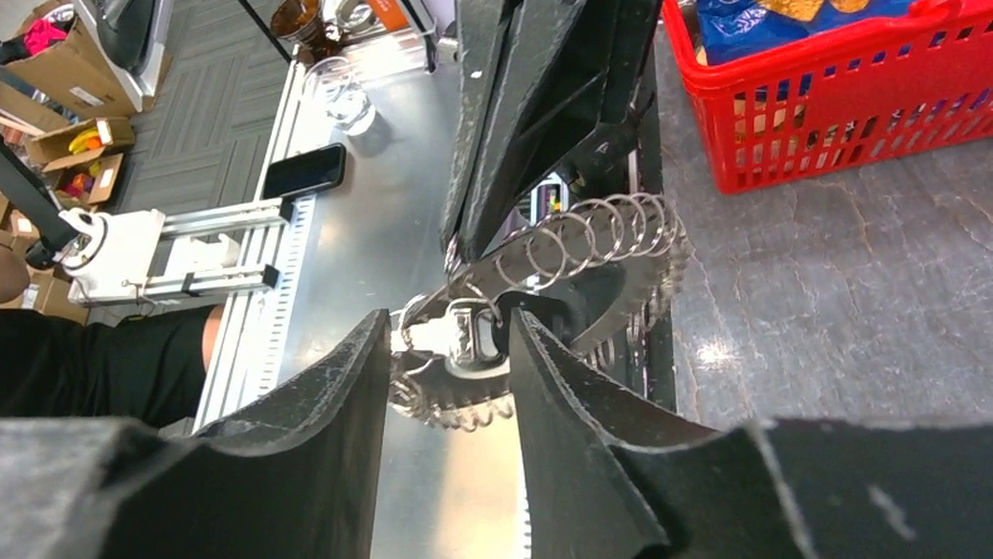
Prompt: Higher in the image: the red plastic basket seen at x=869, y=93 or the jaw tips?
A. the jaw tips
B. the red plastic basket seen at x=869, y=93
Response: B.

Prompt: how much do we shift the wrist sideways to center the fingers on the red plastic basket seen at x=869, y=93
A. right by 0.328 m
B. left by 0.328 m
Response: A.

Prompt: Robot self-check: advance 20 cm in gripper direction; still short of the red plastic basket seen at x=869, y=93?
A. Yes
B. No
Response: A.

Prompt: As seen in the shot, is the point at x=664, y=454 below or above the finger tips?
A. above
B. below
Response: B.

